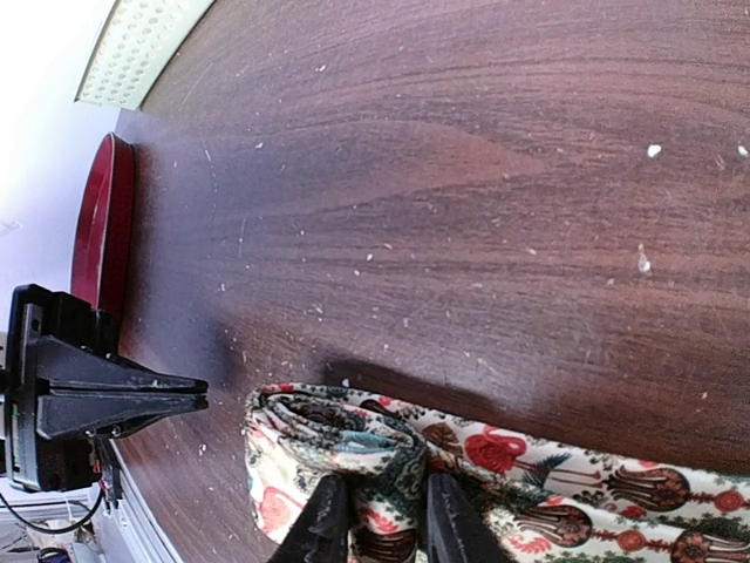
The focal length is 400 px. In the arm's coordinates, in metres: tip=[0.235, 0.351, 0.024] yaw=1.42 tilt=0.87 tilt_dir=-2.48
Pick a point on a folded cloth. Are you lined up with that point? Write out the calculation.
Folded cloth: pixel (340, 441)
Where the gripper would land if lowered vertically: (387, 493)
Offset right in the picture ≈ -0.004 m
Offset up in the picture ≈ 0.016 m
Picture right, in the arm's axes = (cos(yaw), sin(yaw)) = (cos(1.42), sin(1.42)) = (0.150, 0.989)
Picture up, in the arm's axes = (-sin(yaw), cos(yaw)) = (-0.989, 0.150)
Move = offset right * picture right + offset up * picture up = -0.004 * (0.150, 0.989) + 0.016 * (-0.989, 0.150) = (-0.016, -0.002) m
New position = tip + move = (0.235, 0.351) + (-0.016, -0.002) = (0.219, 0.349) m
Length of the move = sqrt((-0.016)^2 + (-0.002)^2) = 0.016 m
Lined up (within 0.02 m)? 0.016 < 0.02, so yes
